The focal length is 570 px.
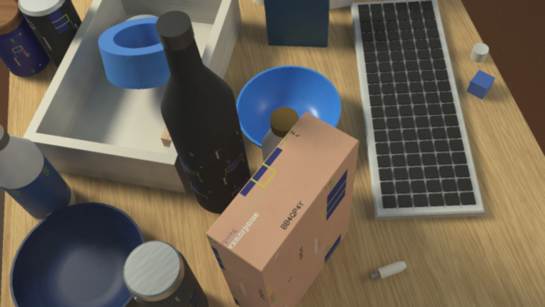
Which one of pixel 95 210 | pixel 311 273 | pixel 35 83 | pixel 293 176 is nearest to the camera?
pixel 293 176

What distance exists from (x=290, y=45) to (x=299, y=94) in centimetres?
10.1

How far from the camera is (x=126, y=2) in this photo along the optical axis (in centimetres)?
87.9

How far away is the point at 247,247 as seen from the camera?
467 millimetres

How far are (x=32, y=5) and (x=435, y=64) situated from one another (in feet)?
1.821

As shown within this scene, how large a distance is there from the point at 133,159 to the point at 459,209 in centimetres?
39.8

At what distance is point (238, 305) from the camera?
0.652 m

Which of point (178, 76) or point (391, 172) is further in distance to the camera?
point (391, 172)

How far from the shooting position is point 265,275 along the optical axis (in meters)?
0.471

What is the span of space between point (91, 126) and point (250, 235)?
413 millimetres

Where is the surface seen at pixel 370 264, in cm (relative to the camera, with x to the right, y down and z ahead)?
(11.6, 13.1, 67.0)

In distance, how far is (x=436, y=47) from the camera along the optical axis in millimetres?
809

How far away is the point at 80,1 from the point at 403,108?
0.552 metres

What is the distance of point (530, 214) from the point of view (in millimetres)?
689

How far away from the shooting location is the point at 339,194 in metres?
0.553

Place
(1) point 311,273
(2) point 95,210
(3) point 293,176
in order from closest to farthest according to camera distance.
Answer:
(3) point 293,176
(1) point 311,273
(2) point 95,210

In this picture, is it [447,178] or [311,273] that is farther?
[447,178]

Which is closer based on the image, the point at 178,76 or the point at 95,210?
the point at 178,76

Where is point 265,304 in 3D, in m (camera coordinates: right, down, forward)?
(-0.007, 0.146, 0.548)

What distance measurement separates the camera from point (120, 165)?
27.76 inches

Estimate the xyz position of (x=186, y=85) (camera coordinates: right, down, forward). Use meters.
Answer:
(-0.080, -0.063, 0.524)

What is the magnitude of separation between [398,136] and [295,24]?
219 millimetres

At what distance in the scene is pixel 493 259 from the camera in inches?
26.11
